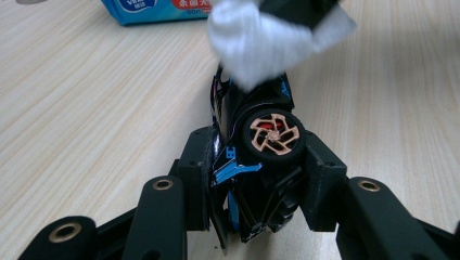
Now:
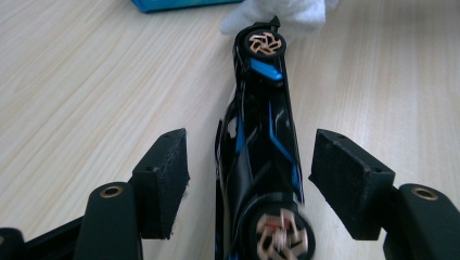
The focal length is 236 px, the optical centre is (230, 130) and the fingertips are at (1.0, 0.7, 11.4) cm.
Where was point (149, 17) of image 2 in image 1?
[127, 30]
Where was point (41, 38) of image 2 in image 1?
[12, 48]
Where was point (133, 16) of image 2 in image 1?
[112, 29]
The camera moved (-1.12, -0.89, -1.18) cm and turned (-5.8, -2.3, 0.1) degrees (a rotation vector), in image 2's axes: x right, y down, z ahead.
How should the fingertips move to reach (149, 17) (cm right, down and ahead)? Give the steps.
Match in image 1: (127, 30)
Lens distortion: small
Corrected for the turn = (127, 30) rotated by (5.8, 2.3, -0.1) degrees = (133, 3)
Parallax in x = 133 - 149 = -16 px
Pixels from centre = 133 - 230 = -97 px
Depth = (focal length * move right - pixels from centre * move ahead) / parallax = (236 * (-1.12) - (-97) * (-1.18)) / (-16) = (-264.32 - 114.46) / (-16) = -378.78 / (-16) = 23.7 cm
Right of the camera = (x - centre x) * depth / focal length = (149 - 230) * 23.7 / 236 = -8.1 cm
Down from the camera = (y - centre y) * depth / focal length = (17 - 130) * 23.7 / 236 = -11.3 cm
From the fingertips = (right, down, depth) - fingertips = (-8.1, -11.3, 23.7) - (1.0, 0.7, 11.4) = (-9.1, -12.0, 12.3) cm
Between the fingers? no
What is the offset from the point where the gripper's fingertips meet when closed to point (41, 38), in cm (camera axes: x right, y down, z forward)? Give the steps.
Match in image 1: (12, 48)
Lens distortion: small
Corrected for the turn = (12, 48) rotated by (5.8, 2.3, -0.1) degrees = (20, 24)
Parallax in x = 20 - 41 = -21 px
Pixels from centre = 20 - 230 = -210 px
Depth = (focal length * move right - pixels from centre * move ahead) / parallax = (236 * (-1.12) - (-210) * (-1.18)) / (-21) = (-264.32 - 247.8) / (-21) = -512.12 / (-21) = 24.4 cm
Right of the camera ~ -19.7 cm
Down from the camera ~ -9.6 cm
From the fingertips = (right, down, depth) - fingertips = (-19.7, -9.6, 24.4) - (1.0, 0.7, 11.4) = (-20.7, -10.3, 13.0) cm
Between the fingers? no
